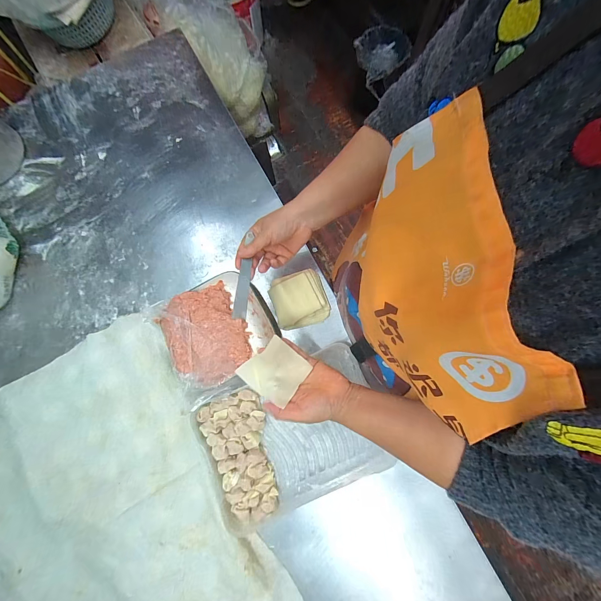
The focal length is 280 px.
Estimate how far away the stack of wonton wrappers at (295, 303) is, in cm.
52.6
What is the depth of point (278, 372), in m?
0.364
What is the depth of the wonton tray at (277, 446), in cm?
49.1
